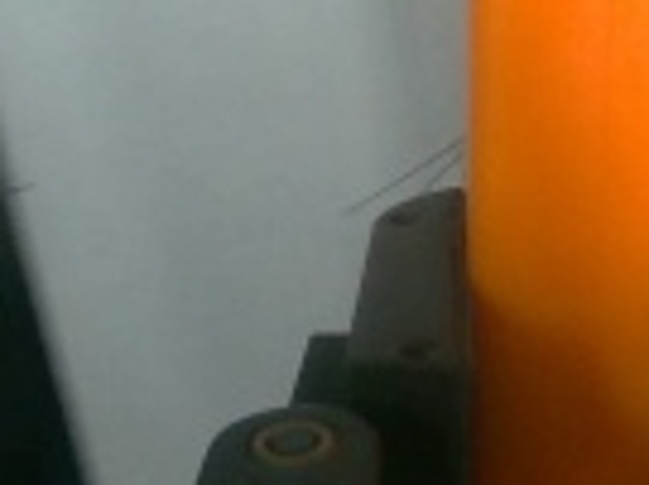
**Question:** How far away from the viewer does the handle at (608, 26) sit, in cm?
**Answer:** 7.7

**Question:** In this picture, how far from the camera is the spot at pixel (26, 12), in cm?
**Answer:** 17.5

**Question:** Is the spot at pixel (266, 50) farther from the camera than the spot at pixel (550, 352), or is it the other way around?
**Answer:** spot at pixel (266, 50)

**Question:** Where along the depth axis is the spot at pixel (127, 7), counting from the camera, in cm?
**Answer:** 17.0

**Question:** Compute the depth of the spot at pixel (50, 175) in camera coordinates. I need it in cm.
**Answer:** 17.5

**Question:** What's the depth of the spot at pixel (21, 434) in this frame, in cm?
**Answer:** 18.0

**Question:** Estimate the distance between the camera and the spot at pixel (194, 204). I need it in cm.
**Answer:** 16.9

